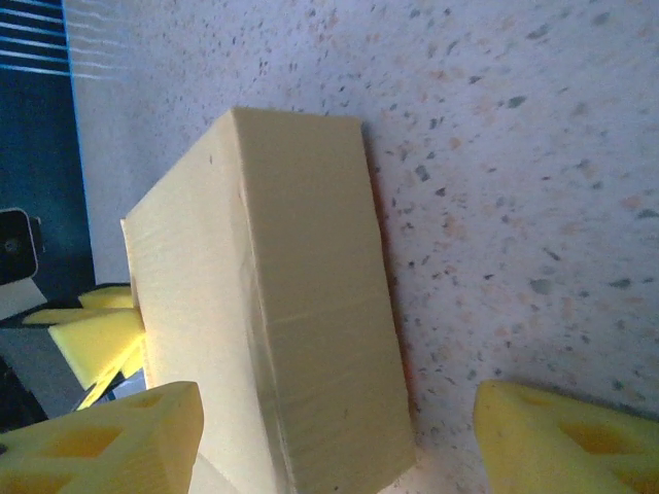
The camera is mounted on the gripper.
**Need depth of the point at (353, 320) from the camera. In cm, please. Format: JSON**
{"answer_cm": 10.7}

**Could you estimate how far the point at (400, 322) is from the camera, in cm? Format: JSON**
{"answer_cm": 11.9}

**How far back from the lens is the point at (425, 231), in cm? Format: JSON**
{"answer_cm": 10.7}

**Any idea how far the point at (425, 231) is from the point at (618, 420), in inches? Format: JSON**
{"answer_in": 2.2}

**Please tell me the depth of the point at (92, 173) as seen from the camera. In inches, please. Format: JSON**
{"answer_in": 20.6}

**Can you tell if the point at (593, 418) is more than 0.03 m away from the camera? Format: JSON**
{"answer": true}

